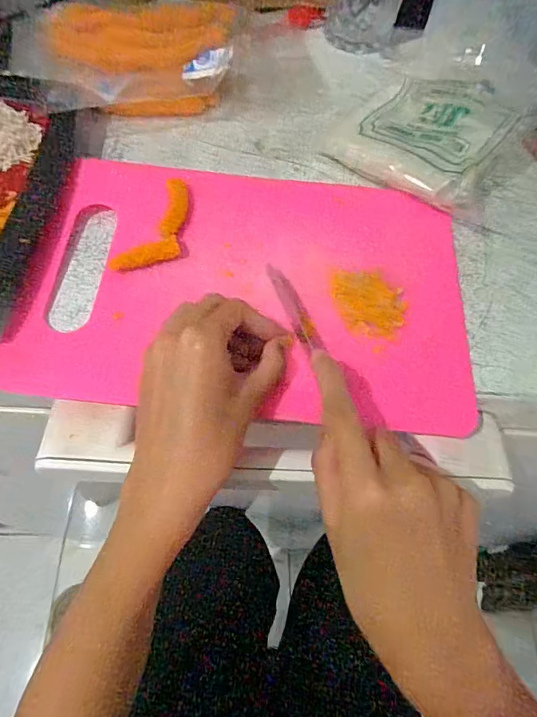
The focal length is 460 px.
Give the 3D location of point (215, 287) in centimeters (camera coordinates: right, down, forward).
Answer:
(-3.7, -5.0, 31.1)

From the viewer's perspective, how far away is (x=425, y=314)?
30.6 cm

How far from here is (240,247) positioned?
322 millimetres

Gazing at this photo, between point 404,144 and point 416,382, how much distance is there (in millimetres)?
193

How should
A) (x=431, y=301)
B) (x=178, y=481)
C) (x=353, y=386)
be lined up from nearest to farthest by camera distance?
(x=178, y=481)
(x=353, y=386)
(x=431, y=301)

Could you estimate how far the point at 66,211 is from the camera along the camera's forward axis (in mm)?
321

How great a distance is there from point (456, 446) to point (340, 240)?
0.16m

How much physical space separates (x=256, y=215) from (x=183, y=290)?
8.0cm

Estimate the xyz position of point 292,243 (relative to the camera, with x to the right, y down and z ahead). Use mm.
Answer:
(16, -83, 327)

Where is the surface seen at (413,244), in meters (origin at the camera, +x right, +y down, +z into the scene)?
(0.103, -0.082, 0.331)

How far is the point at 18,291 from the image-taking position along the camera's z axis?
287 mm

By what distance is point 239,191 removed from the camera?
0.34m

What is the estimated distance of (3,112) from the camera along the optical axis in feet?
1.14

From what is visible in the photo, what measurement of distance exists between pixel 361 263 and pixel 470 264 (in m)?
0.08

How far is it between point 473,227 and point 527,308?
0.07 m

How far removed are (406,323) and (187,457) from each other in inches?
6.50

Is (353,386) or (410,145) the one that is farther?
(410,145)

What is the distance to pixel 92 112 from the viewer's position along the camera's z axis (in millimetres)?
359

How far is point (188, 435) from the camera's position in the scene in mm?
224

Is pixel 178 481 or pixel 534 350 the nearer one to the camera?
pixel 178 481

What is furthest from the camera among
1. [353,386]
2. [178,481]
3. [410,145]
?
[410,145]

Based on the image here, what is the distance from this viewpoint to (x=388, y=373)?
284mm

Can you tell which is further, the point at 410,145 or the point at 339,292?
the point at 410,145
